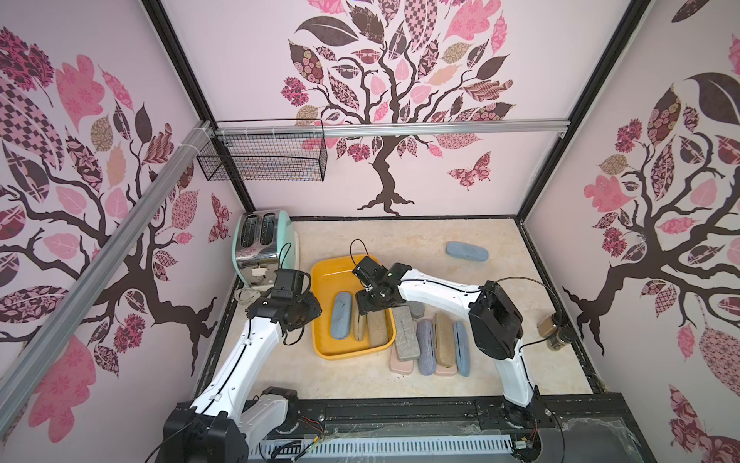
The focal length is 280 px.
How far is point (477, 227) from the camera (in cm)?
121.0
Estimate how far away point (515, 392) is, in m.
0.622
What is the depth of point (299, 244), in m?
1.133
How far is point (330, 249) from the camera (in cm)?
114.1
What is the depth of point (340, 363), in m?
0.846
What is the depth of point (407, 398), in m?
0.788
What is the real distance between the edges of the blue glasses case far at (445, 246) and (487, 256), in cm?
16.3
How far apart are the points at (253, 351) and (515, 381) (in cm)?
53.5
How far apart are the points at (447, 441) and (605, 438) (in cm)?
42.1
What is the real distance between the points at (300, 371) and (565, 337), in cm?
77.6
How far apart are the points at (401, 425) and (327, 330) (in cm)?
34.7
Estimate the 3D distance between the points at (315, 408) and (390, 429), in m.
0.208
